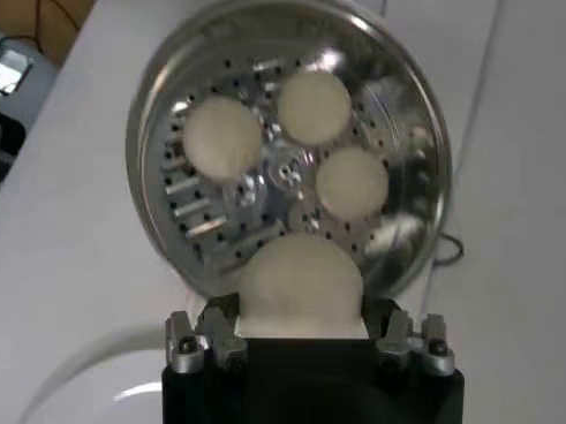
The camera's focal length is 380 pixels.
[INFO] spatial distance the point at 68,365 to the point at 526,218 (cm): 72
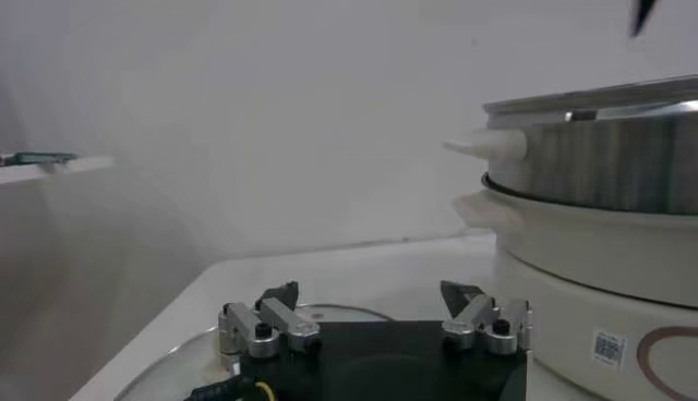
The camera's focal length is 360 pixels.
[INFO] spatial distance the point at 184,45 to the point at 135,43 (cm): 8
